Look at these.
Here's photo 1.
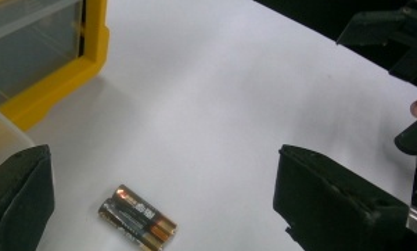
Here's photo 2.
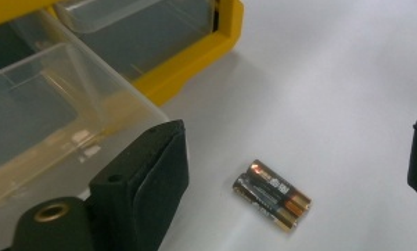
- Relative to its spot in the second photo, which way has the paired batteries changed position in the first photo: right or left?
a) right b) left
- b) left
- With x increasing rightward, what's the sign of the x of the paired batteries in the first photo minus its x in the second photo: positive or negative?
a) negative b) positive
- a) negative
